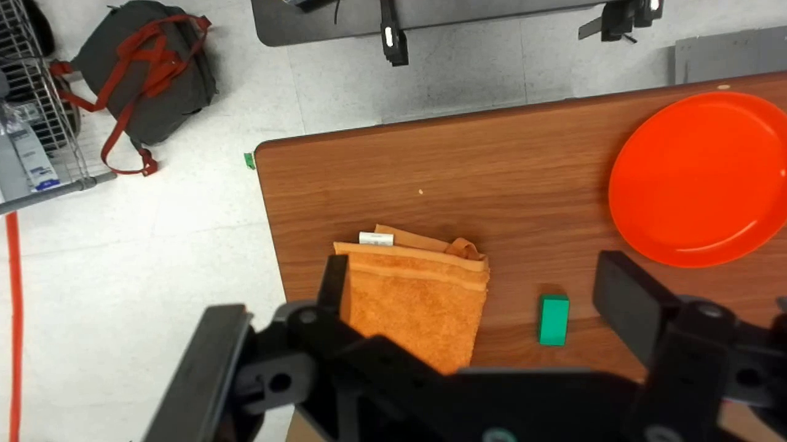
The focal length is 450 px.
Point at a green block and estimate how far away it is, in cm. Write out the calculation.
Pixel: (553, 320)
Edges: (537, 319), (568, 320)
Span in pixels = sqrt((568 - 537)^2 + (320 - 319)^2) = 31 px
Real span: about 3.5 cm
Distance = focal length * real span / span in pixels = 450 * 3.5 / 31 = 50.8 cm
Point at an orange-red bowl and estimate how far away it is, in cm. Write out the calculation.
Pixel: (701, 178)
Edges: (697, 94), (697, 267)
Span in pixels = 267 - 94 = 173 px
Real span: about 18.7 cm
Distance = focal length * real span / span in pixels = 450 * 18.7 / 173 = 48.6 cm
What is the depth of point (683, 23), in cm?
107.4
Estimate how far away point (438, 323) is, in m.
0.549
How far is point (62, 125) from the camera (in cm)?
131.0
